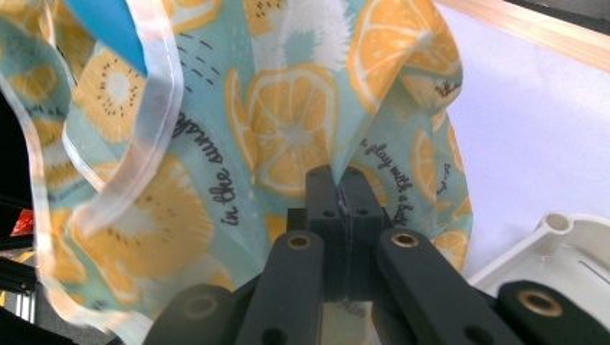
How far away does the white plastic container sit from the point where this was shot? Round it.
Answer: It's roughly 22 cm from the lens.
